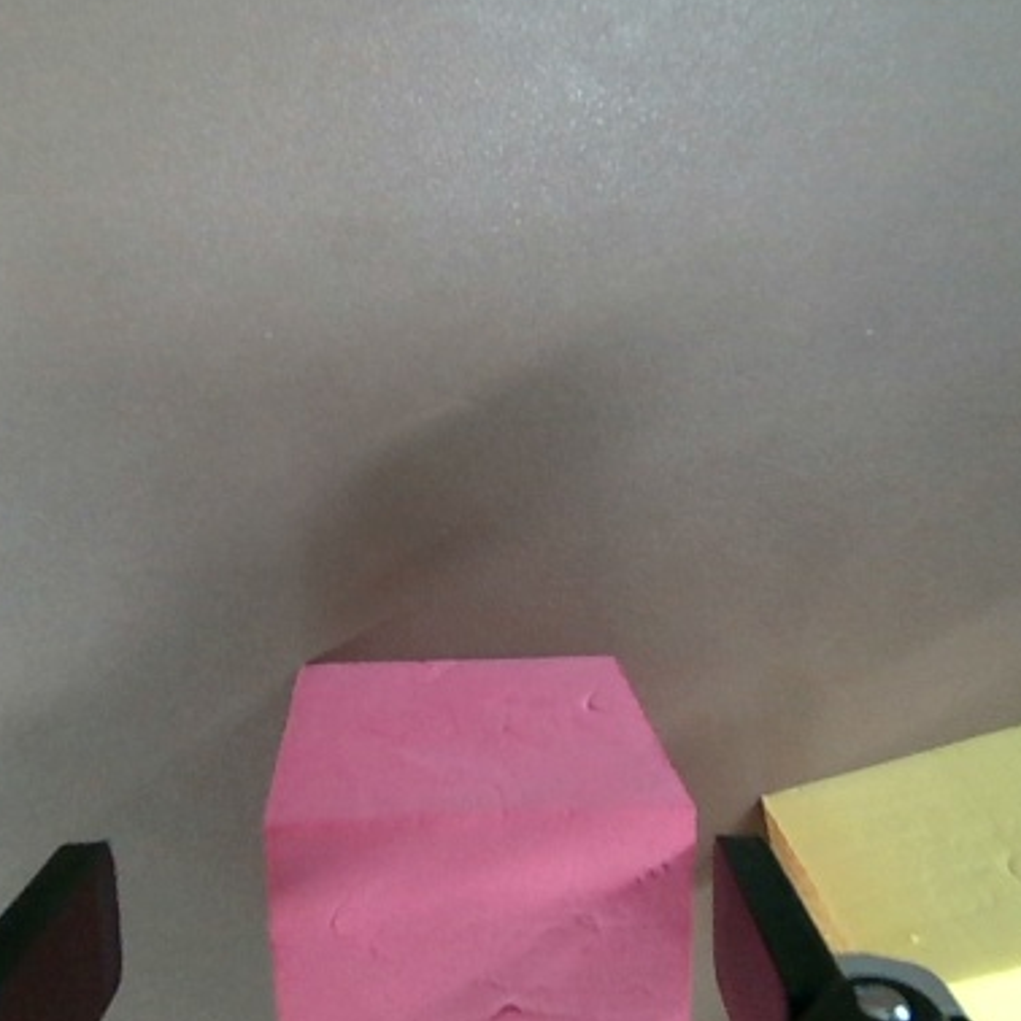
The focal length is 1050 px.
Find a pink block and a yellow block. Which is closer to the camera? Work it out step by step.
Pink block: pixel (482, 819), depth ≈ 13.8 cm
Yellow block: pixel (1014, 865), depth ≈ 17.6 cm
Compare the depths: 13.8 < 17.6
Closer to the camera: pink block
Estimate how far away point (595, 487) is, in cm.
18.9
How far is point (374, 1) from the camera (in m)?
0.169
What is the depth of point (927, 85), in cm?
17.6
